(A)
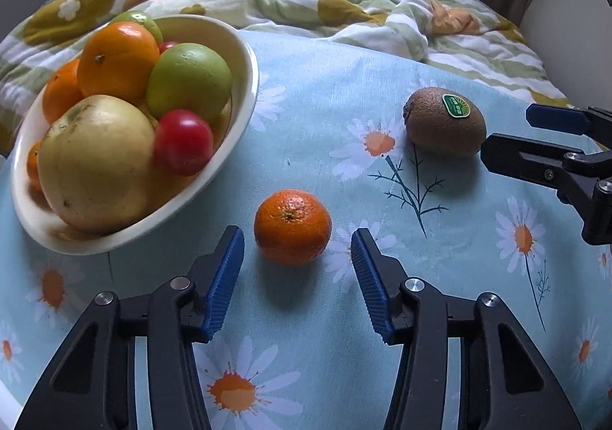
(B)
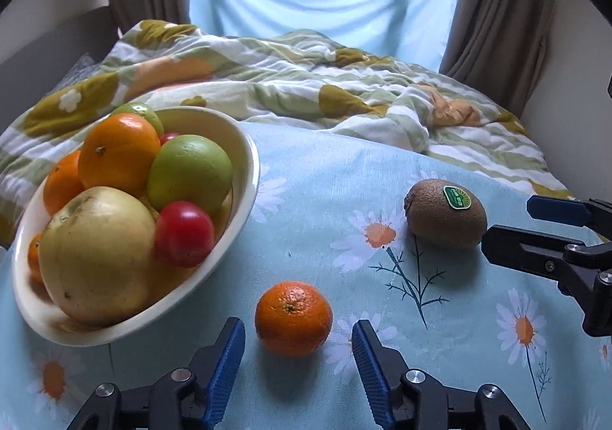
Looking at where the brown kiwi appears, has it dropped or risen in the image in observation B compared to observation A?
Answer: dropped
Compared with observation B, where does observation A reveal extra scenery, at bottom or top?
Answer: bottom
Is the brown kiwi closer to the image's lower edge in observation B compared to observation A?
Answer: yes
